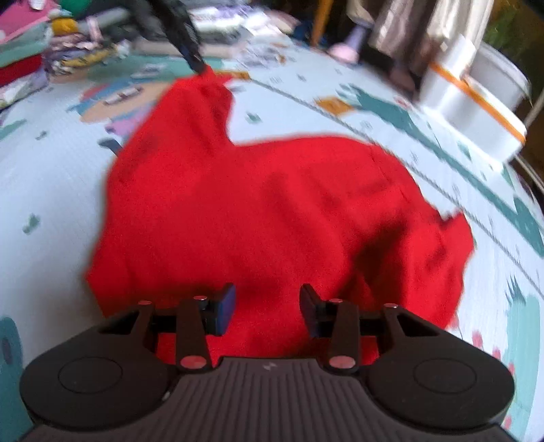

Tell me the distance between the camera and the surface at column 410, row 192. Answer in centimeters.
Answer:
30.2 centimeters.
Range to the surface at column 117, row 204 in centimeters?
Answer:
20.4 centimeters.
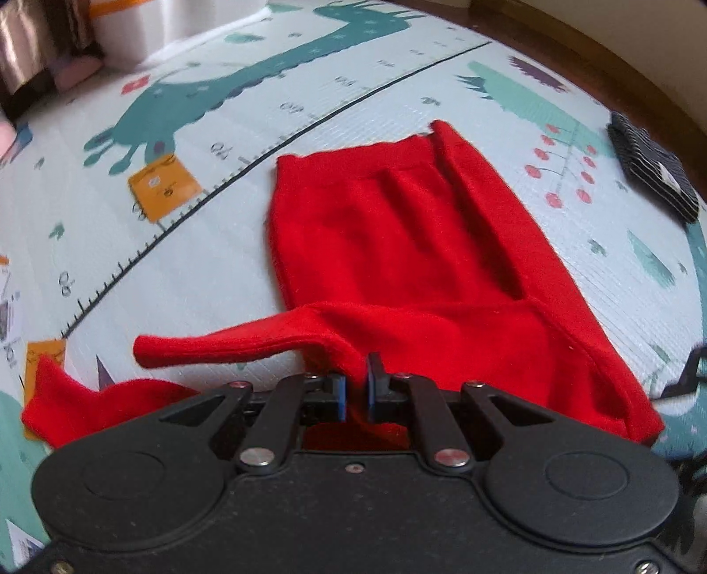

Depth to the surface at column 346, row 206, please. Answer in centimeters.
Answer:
26.5 centimeters.
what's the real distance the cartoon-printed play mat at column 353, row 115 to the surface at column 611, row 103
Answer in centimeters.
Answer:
77.0 centimeters.
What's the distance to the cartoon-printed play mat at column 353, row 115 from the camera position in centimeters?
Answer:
34.5 centimeters.
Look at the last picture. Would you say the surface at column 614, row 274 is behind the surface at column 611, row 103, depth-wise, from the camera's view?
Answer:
Nope.
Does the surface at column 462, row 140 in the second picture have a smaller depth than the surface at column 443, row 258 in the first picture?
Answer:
Nope.
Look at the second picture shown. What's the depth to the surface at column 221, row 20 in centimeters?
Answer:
45.8 centimeters.
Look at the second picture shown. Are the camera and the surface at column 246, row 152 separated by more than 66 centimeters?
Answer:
Nope.
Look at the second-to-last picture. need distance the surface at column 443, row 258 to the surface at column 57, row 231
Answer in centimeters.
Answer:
40.0 centimeters.
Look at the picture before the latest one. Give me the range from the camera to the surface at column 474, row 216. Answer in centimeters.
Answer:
33.1 centimeters.
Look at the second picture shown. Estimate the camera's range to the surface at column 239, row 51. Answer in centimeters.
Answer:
43.3 centimeters.
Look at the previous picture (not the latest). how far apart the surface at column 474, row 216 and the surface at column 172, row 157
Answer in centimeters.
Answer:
47.3 centimeters.
